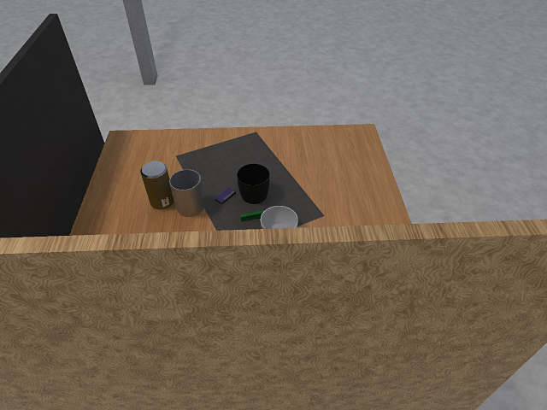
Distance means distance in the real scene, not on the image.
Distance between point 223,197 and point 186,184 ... 106 mm
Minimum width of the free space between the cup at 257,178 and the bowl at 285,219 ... 64 mm
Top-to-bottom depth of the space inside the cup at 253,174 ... 71 mm
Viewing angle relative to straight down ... 44°
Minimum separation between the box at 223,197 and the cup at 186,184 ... 31 mm
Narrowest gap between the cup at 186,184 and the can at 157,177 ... 11 mm
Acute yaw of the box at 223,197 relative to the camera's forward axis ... 38°
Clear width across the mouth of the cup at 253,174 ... 85 mm
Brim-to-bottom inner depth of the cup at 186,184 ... 96 mm
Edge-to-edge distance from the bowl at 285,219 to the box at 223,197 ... 140 mm
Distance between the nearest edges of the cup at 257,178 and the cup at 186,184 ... 95 mm
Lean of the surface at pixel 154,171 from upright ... 89°
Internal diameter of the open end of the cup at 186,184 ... 75 mm
